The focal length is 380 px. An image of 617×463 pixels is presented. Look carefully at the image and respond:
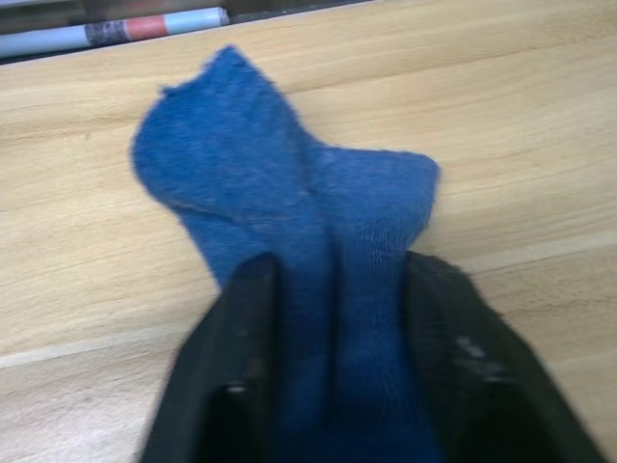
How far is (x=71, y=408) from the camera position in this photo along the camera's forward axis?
0.318 ft

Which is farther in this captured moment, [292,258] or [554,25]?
[554,25]

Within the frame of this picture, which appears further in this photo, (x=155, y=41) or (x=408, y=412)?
(x=155, y=41)

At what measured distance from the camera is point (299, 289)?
3.54 inches

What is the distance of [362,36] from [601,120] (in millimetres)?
89

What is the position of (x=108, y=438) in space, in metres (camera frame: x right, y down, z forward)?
(-0.048, 0.054, 0.094)

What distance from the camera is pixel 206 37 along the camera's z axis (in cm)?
14.7

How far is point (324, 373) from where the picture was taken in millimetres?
87

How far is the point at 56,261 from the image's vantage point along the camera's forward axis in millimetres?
113

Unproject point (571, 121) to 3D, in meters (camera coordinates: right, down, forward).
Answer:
(0.093, -0.035, 0.128)

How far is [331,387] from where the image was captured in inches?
3.40

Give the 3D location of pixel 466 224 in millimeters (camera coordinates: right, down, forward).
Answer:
(50, 0, 114)

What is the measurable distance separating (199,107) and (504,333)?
9.0cm

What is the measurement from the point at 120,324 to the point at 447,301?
86 millimetres

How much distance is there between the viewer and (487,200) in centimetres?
11.7

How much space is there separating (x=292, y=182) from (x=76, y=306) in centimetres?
7.1

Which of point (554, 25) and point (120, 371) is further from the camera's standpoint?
point (554, 25)

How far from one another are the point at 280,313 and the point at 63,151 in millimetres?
97

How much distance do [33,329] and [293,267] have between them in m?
0.077

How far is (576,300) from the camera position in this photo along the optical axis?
0.338 ft

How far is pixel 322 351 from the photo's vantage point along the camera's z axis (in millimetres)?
88
